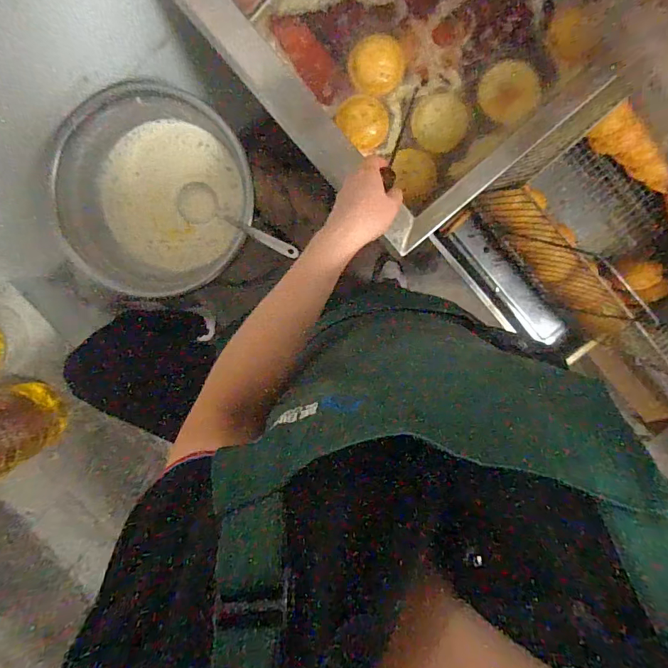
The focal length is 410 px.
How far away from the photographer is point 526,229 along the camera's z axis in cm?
75.1

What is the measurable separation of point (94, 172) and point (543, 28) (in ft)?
2.364

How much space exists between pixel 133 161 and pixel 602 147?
2.629ft

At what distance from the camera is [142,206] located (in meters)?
0.680

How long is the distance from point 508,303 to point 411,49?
1.594 feet

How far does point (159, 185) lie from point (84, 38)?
0.719 feet

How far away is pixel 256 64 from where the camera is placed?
46.8 centimetres

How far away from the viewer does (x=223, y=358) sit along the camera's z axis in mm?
374

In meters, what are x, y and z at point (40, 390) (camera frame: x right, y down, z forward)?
(-0.661, 0.120, 0.935)

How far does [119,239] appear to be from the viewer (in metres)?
0.682

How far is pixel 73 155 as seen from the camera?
614mm

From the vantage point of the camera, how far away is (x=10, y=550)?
87.0 centimetres

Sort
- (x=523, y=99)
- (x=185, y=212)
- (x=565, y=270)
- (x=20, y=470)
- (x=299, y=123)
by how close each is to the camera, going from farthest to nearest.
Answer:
(x=20, y=470)
(x=565, y=270)
(x=185, y=212)
(x=523, y=99)
(x=299, y=123)

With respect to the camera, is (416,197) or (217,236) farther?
(217,236)

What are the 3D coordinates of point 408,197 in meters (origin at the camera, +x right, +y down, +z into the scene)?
(0.114, -0.212, 0.614)

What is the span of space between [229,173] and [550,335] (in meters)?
0.666

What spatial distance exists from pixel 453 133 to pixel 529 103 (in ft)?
0.371

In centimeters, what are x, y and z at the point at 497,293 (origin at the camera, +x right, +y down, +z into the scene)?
(32.0, -8.5, 80.7)

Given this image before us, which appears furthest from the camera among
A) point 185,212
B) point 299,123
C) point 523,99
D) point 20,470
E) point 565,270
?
point 20,470

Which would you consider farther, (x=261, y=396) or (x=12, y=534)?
(x=12, y=534)

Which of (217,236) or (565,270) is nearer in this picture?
(217,236)

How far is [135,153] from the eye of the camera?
2.146 feet

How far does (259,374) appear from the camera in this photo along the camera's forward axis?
0.374 meters
